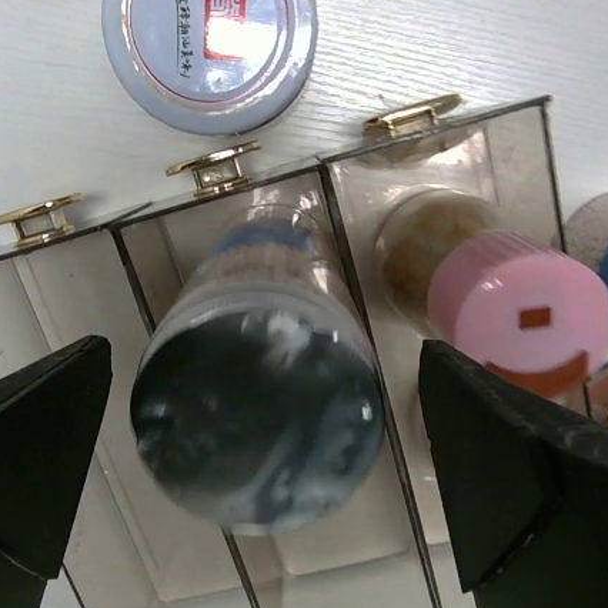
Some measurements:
gap fingertips the silver-lidded bottle located at (257, 418) = 1.1 in.
